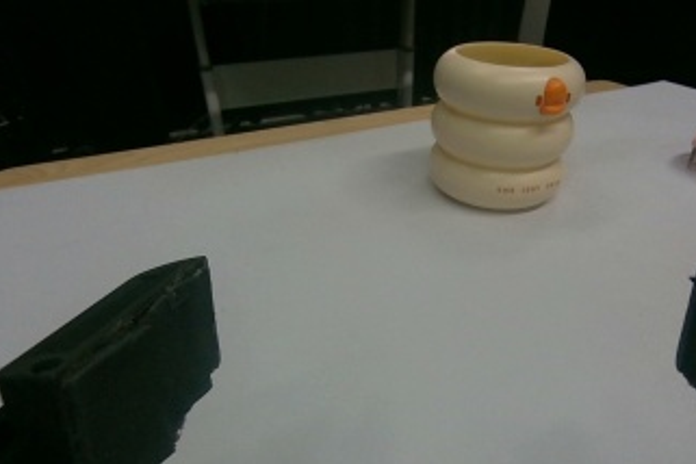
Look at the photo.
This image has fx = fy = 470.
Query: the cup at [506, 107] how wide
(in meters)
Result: approx. 0.096 m
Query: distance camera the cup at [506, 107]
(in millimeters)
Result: approx. 294 mm
